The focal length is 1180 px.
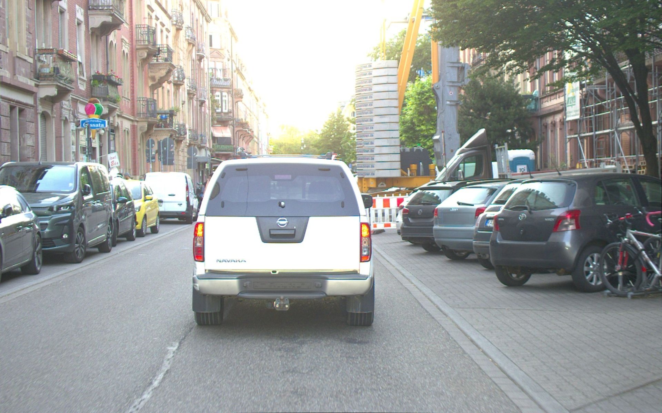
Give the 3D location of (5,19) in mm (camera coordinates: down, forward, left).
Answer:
(-4792, 31156, 8531)

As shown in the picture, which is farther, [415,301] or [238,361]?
[415,301]

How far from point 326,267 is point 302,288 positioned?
297 millimetres

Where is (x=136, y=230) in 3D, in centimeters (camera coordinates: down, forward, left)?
(68, 2914, 476)

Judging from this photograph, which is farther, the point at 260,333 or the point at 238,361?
the point at 260,333

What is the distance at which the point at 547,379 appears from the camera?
9034 mm

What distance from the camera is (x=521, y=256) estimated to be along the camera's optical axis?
611 inches

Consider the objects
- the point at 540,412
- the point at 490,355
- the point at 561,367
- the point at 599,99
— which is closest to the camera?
the point at 540,412

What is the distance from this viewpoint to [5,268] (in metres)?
15.9

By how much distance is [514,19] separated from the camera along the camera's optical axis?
23.9 meters

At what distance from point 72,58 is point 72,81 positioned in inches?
27.8

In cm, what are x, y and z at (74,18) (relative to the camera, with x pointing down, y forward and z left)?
(-639, 4116, 884)

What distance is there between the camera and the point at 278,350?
34.9 feet

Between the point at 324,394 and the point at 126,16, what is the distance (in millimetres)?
39767

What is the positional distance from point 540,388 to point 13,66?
25.4 metres

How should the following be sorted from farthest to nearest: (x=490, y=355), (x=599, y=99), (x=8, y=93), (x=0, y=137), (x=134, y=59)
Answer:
1. (x=134, y=59)
2. (x=599, y=99)
3. (x=0, y=137)
4. (x=8, y=93)
5. (x=490, y=355)

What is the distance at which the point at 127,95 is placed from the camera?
47155mm

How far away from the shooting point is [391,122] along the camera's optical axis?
4149cm

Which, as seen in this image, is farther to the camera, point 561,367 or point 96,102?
point 96,102

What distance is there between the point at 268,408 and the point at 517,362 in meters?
2.84

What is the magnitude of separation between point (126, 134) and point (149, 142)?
15.5 ft

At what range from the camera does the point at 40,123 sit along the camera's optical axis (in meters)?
34.6

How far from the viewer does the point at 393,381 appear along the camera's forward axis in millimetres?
9090
